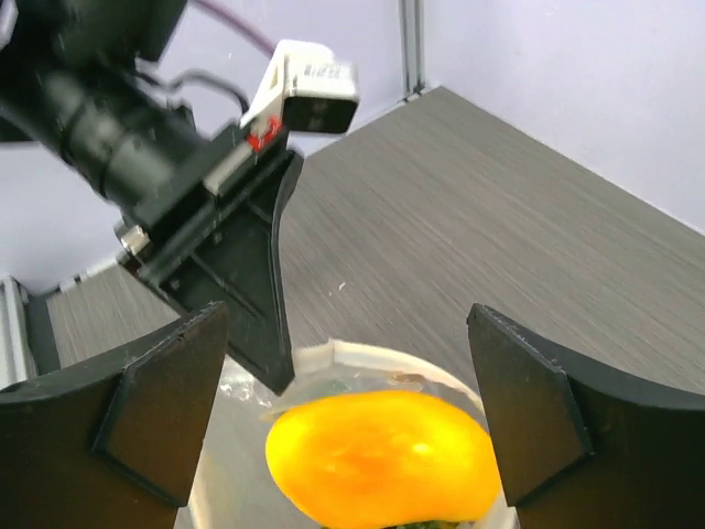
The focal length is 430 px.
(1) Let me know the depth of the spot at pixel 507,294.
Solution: About 484 mm.
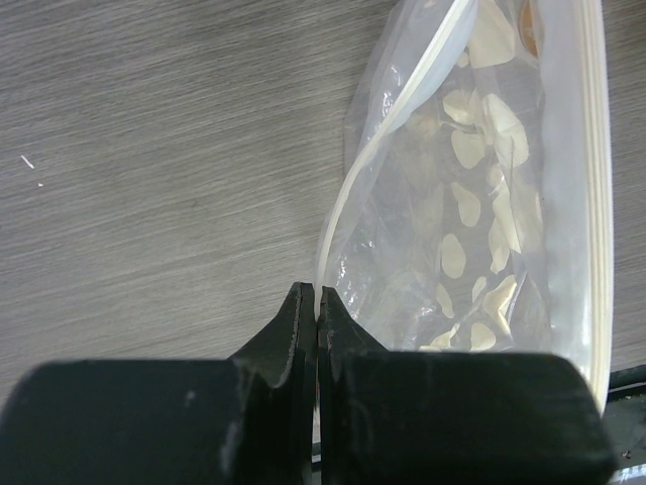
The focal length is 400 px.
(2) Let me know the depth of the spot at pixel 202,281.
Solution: About 330 mm.
